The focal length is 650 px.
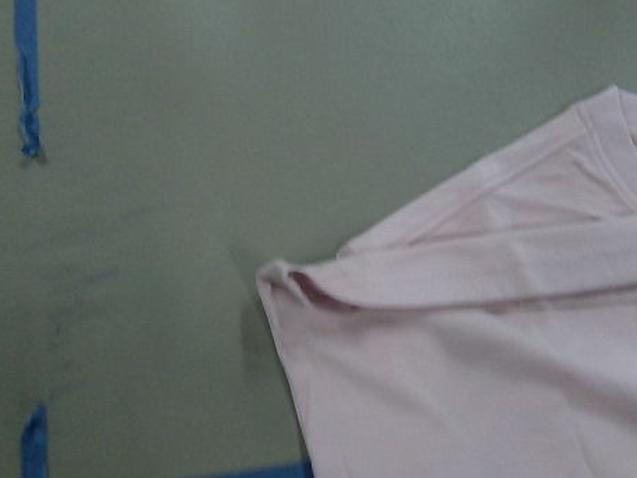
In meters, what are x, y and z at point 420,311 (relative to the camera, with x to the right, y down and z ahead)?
(0.041, 0.029, 0.257)

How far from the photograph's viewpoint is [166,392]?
0.245m

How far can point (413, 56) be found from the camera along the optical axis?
0.952 ft

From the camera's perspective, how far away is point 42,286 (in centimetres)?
25.1

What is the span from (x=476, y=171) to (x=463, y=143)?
0.014 metres

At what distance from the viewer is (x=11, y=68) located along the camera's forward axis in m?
0.273

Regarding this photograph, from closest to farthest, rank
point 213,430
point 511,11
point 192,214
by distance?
point 213,430
point 192,214
point 511,11

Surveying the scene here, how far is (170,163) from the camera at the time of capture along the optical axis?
0.268 metres

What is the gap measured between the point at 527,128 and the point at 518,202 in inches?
1.40

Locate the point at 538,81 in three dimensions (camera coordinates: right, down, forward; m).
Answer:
(0.100, -0.072, 0.292)

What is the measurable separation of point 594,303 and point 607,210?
0.043 metres

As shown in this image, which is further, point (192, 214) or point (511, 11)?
point (511, 11)

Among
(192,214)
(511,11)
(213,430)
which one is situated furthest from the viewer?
(511,11)

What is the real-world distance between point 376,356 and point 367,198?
0.216ft

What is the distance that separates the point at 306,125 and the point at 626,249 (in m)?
0.148

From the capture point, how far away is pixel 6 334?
24.6 cm

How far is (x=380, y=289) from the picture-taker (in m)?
0.257

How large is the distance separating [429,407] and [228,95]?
0.501 ft

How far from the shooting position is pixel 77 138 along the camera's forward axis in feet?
0.878

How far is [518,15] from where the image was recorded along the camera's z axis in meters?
0.300

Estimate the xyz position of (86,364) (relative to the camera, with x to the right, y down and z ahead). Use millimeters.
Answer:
(-86, 47, 245)

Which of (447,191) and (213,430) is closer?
(213,430)

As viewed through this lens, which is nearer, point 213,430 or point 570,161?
point 213,430
